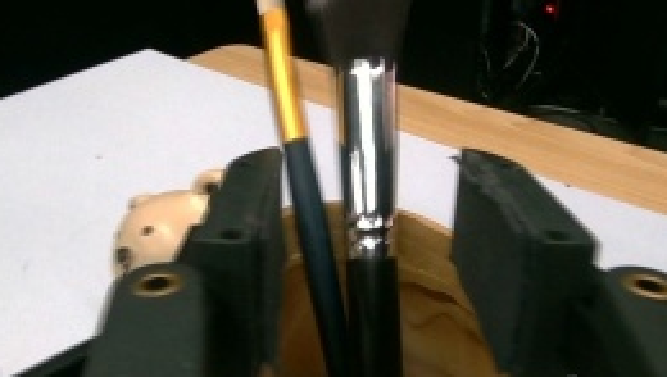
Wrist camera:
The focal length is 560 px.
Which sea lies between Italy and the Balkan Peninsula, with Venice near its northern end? The Adriatic Sea lies between Italy and the Balkan Peninsula.
Estimate the distance between the camera and point (29, 252). Tell me briefly. The camera is 10.5 inches from point (29, 252).
Of point (109, 185) and the makeup brush located at (368, 242), which is a longer way from the camera? Tell me briefly. Point (109, 185) sits farther back.
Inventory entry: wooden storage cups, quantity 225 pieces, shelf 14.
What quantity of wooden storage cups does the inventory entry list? 225 pieces
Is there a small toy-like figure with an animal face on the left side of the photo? Yes, a pale animal figure is partly visible on the left.
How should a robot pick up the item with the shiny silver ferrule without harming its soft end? Grip the handle, not the bristles.
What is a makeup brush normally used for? It is used to apply or blend cosmetics such as powder on the face.
